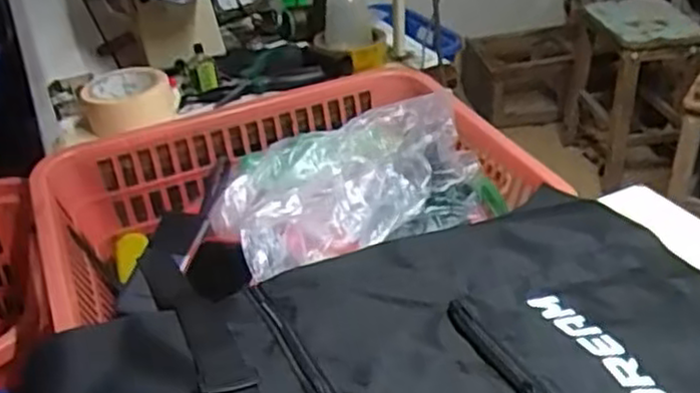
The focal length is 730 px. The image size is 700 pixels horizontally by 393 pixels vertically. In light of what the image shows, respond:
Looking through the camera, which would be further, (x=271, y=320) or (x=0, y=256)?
(x=0, y=256)

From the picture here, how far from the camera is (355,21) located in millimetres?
925

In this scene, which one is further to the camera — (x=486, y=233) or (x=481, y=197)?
(x=481, y=197)

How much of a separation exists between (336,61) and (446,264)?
0.410 meters

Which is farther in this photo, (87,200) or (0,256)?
(0,256)

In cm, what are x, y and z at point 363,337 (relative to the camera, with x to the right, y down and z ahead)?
(1.0, 10.1, 52.4)

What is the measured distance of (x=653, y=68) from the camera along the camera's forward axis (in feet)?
6.885

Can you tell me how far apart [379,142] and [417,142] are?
3.00 inches

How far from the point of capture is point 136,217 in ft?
2.756

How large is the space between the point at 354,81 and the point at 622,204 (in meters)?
0.379

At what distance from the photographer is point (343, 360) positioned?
50.3 cm

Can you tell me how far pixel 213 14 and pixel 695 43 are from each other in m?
1.238

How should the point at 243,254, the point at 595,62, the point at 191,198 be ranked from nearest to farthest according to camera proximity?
1. the point at 243,254
2. the point at 191,198
3. the point at 595,62

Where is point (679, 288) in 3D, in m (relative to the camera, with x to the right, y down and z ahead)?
(0.243, 0.068, 0.537)

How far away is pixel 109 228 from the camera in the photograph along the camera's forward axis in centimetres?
83.1

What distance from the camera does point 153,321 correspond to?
0.578 metres

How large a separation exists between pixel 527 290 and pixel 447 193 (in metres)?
0.226

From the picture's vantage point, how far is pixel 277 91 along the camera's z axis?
89.8 cm

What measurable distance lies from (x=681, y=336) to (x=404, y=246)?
228 mm

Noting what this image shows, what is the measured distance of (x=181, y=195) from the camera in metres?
0.852

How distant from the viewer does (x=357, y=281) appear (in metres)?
0.583

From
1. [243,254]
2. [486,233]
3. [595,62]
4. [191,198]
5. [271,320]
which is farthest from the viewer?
[595,62]

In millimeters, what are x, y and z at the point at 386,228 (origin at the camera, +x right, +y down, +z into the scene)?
(36, 31, 719)
